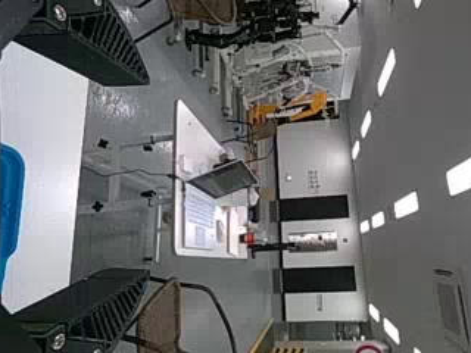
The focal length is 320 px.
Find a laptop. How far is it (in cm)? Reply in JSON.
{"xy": [230, 178], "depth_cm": 134.7}
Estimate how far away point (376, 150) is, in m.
6.907
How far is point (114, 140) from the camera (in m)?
2.054
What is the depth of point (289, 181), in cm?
939.2
